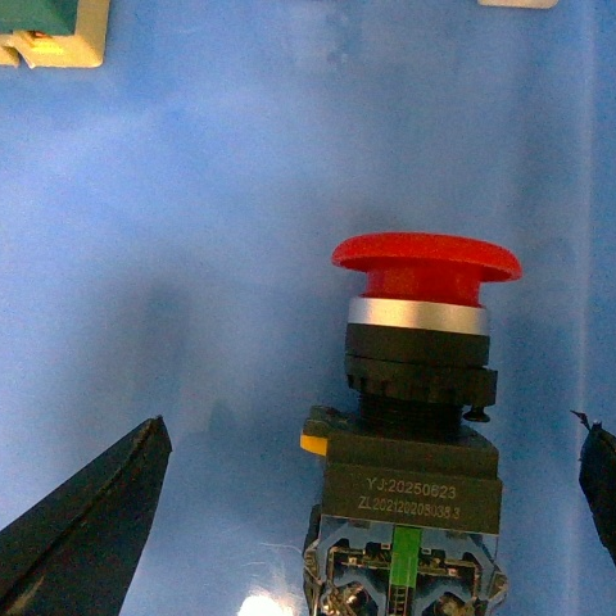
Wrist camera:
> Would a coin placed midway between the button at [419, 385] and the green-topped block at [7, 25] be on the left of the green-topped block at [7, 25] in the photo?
No.
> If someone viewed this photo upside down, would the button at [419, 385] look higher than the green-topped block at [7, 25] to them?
Yes.
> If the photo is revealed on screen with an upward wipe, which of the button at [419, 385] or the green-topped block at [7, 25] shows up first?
The button.
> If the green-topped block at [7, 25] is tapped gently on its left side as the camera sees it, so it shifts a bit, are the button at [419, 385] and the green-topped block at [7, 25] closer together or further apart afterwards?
Closer together.
